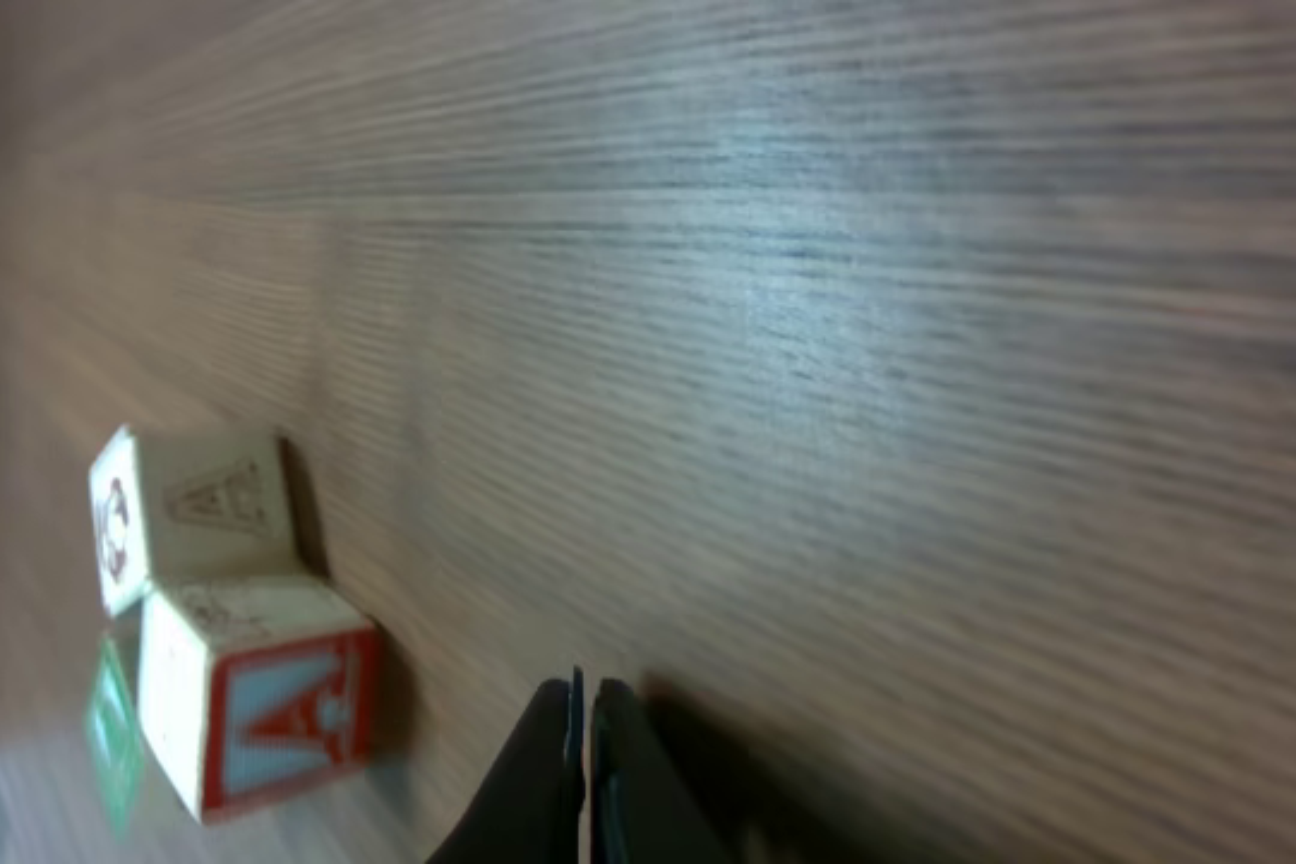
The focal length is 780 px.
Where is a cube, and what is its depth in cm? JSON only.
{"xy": [262, 649], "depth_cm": 12.0}
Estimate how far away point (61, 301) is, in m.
0.312
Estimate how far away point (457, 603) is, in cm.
12.2
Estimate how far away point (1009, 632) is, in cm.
6.6
